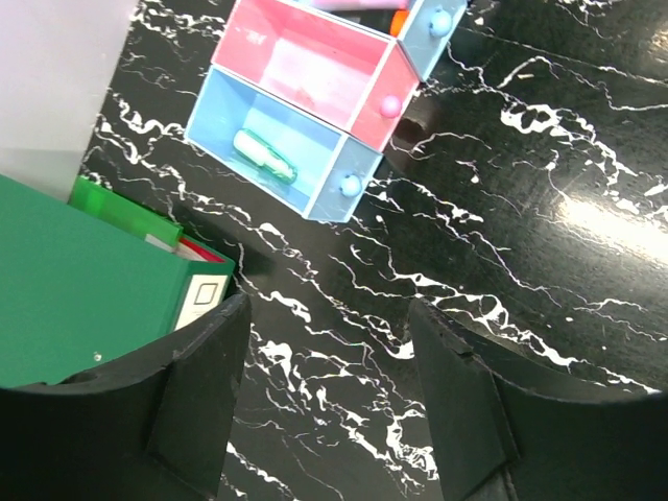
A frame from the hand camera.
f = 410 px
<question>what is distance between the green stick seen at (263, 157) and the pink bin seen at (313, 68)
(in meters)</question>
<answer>0.103</answer>
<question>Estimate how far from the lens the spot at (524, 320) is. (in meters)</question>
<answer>0.324</answer>
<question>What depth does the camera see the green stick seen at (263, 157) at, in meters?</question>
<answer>0.418</answer>
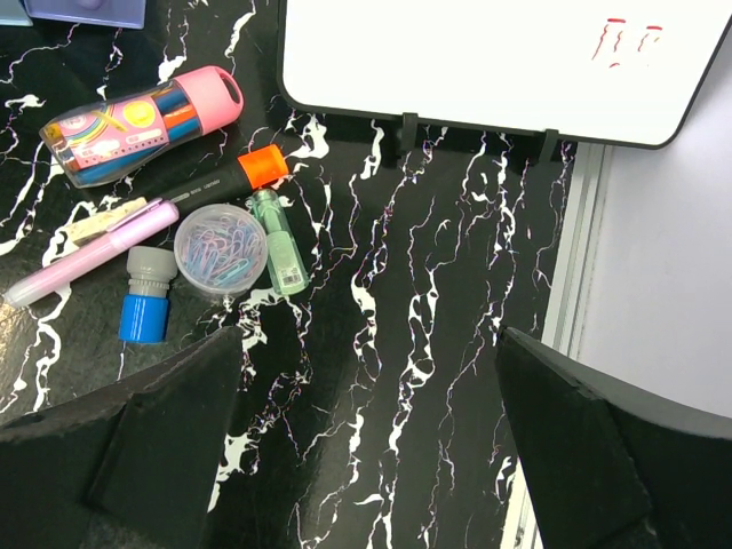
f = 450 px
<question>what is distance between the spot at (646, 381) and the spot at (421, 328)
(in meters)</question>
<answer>0.218</answer>
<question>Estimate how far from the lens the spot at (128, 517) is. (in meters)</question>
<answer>0.082</answer>
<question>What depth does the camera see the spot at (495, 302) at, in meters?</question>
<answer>0.412</answer>
